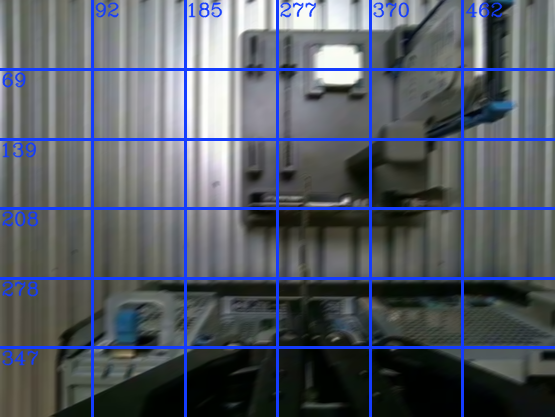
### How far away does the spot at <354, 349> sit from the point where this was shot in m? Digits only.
0.102

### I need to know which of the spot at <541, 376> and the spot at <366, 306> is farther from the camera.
spot at <366, 306>

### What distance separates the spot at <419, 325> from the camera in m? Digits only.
0.280

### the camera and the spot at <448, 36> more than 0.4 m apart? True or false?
False.

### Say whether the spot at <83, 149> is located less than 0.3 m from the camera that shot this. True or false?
False.

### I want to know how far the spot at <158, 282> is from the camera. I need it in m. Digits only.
0.368

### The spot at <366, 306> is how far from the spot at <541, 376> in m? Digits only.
0.140

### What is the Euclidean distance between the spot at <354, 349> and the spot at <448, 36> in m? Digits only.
0.267

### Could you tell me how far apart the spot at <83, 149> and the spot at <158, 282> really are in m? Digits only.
0.171

